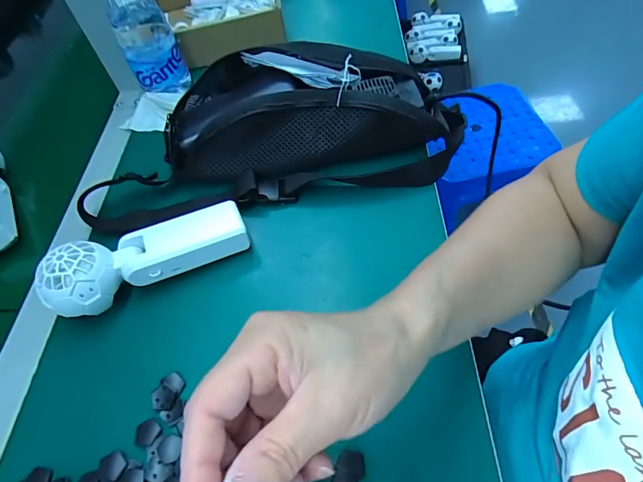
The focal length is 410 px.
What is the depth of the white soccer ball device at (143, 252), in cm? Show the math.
Endpoints: (35, 291), (247, 236)
Physical size ~ 18.8 cm
Apparent size = sqrt((247 - 35)**2 + (291 - 236)**2) = 219 px
Depth = focal length * physical size / apparent size = 410 * 18.8 / 219 = 35.2 cm
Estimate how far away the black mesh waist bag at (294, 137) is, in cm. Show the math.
Endpoints: (77, 200), (463, 139)
Physical size ~ 39.2 cm
Apparent size = sqrt((463 - 77)**2 + (200 - 139)**2) = 391 px
Depth = focal length * physical size / apparent size = 410 * 39.2 / 391 = 41.1 cm
